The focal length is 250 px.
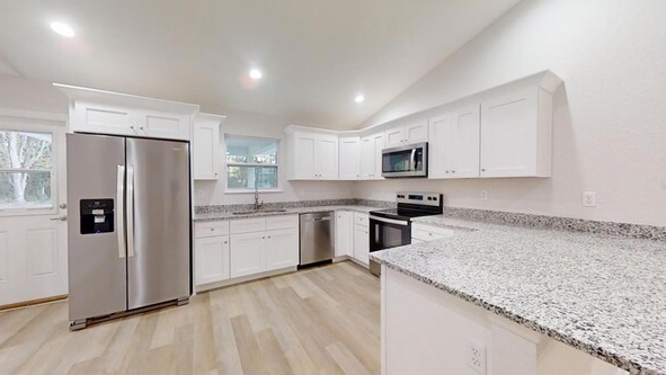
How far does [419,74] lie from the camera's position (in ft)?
11.3

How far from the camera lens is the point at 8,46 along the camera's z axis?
2.31 metres

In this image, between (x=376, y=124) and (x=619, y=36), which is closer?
(x=619, y=36)

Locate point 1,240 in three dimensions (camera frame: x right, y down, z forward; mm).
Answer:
(-3425, 546, 2664)

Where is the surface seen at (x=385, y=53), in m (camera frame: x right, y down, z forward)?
(0.63, -1.59, 2.96)

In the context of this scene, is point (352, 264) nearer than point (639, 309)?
No

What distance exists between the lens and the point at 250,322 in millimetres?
2417

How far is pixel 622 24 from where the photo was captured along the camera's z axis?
6.04ft

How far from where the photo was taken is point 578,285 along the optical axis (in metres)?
0.96

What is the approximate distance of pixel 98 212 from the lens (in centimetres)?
240

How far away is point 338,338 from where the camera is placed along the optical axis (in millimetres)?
2156

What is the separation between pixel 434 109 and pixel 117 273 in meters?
3.74

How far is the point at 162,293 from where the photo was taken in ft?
8.77

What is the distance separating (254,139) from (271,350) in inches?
118

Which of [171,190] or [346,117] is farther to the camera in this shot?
[346,117]

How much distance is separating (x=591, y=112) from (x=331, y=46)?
2427mm

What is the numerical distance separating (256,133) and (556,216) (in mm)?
3830

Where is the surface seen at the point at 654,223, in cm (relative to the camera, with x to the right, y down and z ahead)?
(225, 25, 173)

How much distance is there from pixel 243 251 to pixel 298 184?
1.51 m

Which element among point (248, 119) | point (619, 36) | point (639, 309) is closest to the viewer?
point (639, 309)

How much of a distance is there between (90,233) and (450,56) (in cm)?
429

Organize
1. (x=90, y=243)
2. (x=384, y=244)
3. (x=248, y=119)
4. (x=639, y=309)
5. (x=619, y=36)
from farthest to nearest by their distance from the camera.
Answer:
1. (x=248, y=119)
2. (x=384, y=244)
3. (x=90, y=243)
4. (x=619, y=36)
5. (x=639, y=309)

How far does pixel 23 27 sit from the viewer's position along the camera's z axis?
6.98 ft
